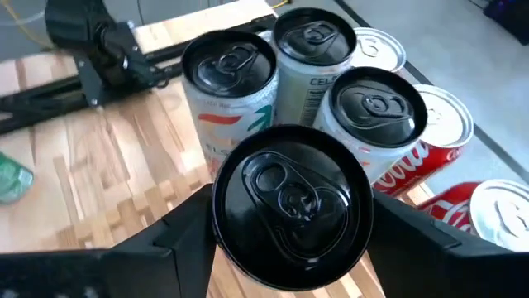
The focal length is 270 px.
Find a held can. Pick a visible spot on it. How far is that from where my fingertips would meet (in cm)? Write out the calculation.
Where the fingertips would meet: at (295, 194), depth: about 10.9 cm
Held can: at (291, 217), depth: about 8.4 cm
Ahead = object depth - fingertip depth = 8.4 - 10.9 = -2.5 cm
Right of the fingertips: about -0.4 cm
Down from the fingertips: about 0.3 cm
Total distance = sqrt(ahead^2 + right^2 + down^2) = sqrt((-2.5)^2 + (-0.4)^2 + 0.3^2) = 2.5 cm
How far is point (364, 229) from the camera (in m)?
0.085
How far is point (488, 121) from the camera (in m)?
1.660
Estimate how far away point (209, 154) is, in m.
0.195
